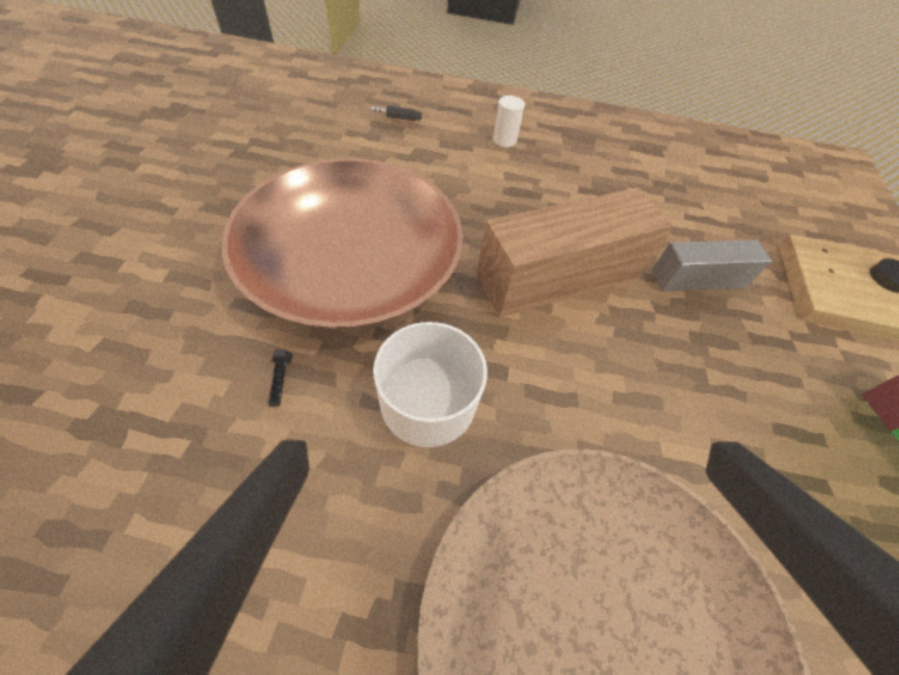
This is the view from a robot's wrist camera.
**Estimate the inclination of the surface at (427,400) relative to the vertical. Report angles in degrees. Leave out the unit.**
90

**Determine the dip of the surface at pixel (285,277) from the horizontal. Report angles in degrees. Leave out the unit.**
21

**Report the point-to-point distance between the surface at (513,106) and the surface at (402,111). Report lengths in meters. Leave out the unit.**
0.094

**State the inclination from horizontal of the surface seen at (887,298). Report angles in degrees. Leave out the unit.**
1

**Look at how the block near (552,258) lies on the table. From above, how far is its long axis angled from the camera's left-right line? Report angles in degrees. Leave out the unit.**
21

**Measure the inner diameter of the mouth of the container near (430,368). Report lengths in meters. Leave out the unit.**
0.050

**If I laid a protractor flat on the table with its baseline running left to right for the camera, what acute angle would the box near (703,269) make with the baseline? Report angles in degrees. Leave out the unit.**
7

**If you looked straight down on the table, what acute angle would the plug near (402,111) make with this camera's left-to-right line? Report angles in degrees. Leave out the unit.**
8

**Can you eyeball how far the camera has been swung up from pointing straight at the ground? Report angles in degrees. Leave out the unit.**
34

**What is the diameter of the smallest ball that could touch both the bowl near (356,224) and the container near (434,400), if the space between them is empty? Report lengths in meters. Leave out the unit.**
0.013

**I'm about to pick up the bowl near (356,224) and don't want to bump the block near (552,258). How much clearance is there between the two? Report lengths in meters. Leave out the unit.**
0.012

